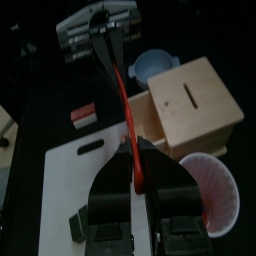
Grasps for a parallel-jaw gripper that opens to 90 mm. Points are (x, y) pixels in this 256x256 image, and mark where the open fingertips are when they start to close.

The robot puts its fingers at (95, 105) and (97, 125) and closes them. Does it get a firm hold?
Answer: Yes

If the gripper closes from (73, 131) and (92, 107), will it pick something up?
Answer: Yes

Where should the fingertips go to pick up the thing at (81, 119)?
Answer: [[72, 127], [98, 108]]

